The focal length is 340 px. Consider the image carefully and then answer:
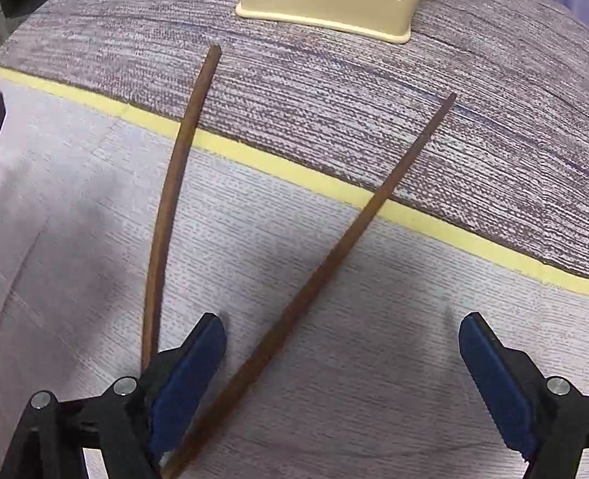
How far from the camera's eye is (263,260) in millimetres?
136

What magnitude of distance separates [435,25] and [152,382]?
300 millimetres

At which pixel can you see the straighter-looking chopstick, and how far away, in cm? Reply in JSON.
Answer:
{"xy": [320, 278], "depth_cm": 13.3}

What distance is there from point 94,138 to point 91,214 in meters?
0.050

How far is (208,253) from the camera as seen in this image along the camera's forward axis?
137 millimetres

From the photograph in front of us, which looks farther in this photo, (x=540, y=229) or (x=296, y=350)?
(x=540, y=229)

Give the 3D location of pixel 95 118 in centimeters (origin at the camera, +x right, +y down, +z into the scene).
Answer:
(-12.2, -6.9, 16.8)

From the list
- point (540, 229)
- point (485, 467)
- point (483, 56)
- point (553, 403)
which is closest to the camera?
point (553, 403)

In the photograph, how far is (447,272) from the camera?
135mm

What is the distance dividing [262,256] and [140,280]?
54mm

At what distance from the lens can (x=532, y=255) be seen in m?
0.138

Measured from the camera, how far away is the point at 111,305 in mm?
126

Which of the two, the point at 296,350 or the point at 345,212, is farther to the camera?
the point at 345,212

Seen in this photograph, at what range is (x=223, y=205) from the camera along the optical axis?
0.479 feet

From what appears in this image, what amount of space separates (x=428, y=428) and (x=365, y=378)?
3.3 cm

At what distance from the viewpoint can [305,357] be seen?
0.395 ft

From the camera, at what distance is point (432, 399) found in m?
0.112

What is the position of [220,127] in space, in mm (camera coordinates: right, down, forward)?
(-39, -57, 164)
